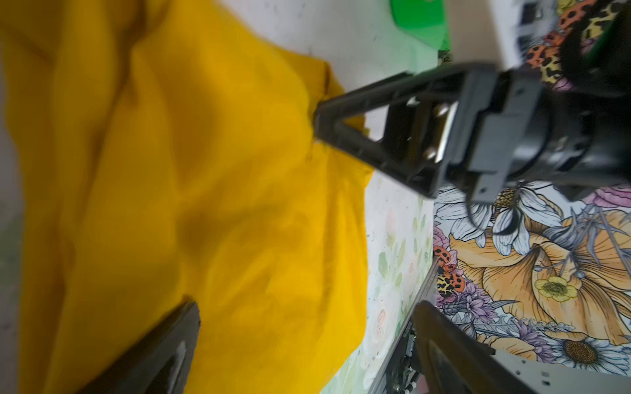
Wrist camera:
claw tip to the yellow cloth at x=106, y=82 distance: 4 inches.
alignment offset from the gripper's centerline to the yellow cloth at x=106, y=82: 3 inches to the left and 3 inches up.
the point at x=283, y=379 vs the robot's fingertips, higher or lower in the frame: Lower.
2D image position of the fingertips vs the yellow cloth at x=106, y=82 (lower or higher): Lower.
